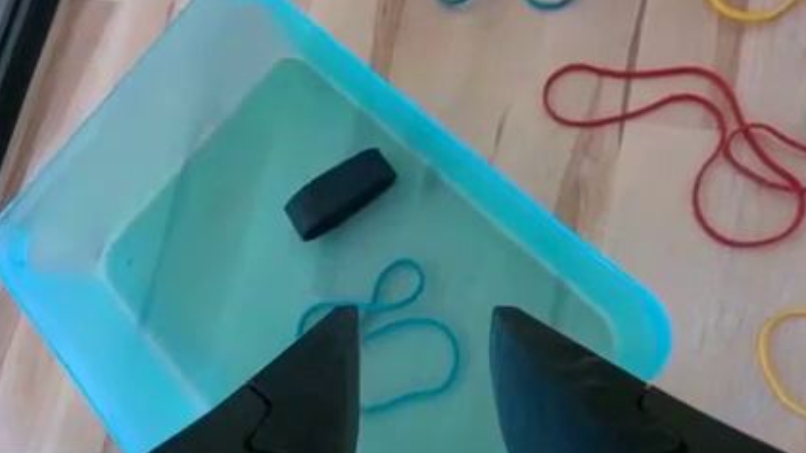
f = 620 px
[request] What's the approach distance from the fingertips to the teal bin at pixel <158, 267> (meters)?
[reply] 0.216
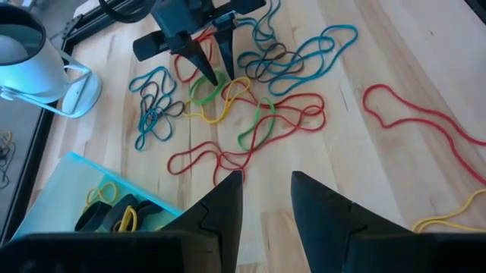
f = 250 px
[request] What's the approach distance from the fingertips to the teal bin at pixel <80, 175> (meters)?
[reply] 0.233
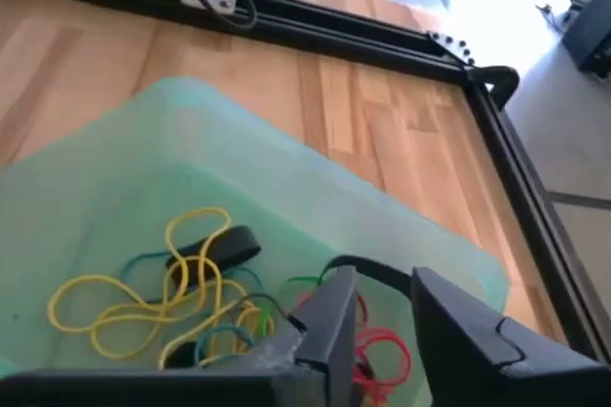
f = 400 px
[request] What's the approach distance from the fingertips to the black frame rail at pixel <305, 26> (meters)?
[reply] 0.391
